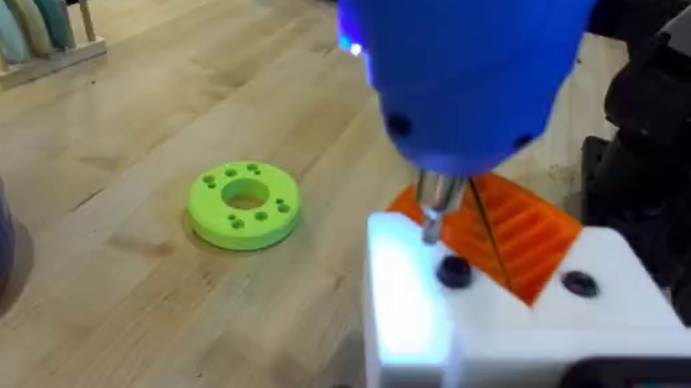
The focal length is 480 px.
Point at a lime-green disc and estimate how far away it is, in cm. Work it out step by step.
Position in the image: (242, 208)
Endpoints: (188, 206), (300, 206)
Apparent span = 300 - 188 = 112 px
Physical span ~ 8.5 cm
Depth = focal length * physical span / apparent span = 480 * 8.5 / 112 = 36.4 cm
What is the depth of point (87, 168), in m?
0.417
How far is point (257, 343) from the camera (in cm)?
30.7
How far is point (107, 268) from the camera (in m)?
0.337
